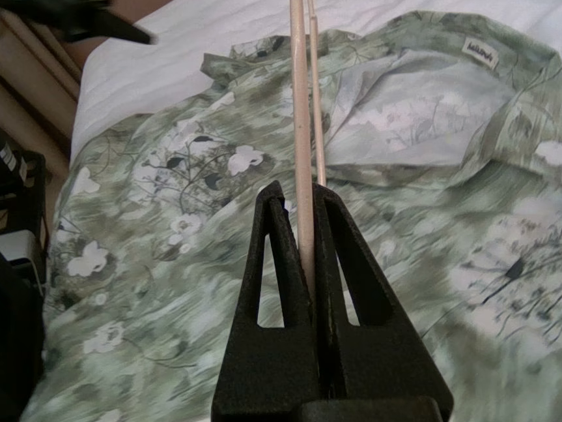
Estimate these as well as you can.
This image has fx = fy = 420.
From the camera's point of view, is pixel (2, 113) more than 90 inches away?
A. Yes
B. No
B. No
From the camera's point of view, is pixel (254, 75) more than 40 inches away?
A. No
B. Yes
A. No
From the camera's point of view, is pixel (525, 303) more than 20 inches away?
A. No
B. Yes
A. No
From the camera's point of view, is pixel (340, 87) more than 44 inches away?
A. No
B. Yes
A. No
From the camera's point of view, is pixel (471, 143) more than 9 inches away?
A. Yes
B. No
A. Yes
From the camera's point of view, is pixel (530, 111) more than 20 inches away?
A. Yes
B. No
B. No
